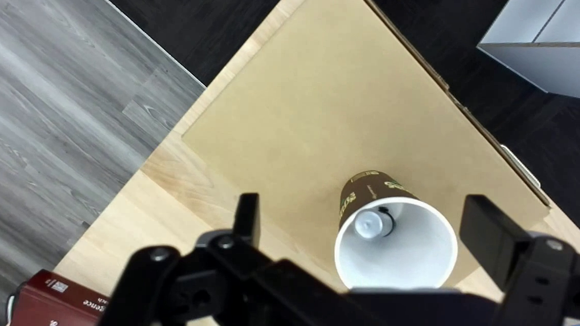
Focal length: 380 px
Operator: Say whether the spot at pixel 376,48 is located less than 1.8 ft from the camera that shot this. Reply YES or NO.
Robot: YES.
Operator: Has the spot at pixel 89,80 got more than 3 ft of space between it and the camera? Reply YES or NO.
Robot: YES.
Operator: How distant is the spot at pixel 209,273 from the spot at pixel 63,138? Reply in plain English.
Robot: Straight-line distance, the spot at pixel 63,138 to the spot at pixel 209,273: 4.9 ft.
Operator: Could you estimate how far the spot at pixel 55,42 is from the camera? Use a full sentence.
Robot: From where the picture was taken, the spot at pixel 55,42 is about 4.1 ft away.
